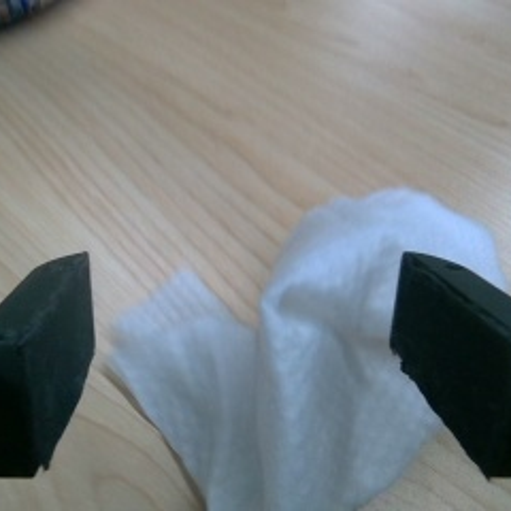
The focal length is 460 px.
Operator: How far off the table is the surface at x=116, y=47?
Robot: 0.0 cm
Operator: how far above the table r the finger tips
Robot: 3.7 cm
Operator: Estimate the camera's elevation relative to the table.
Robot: 13.2 cm
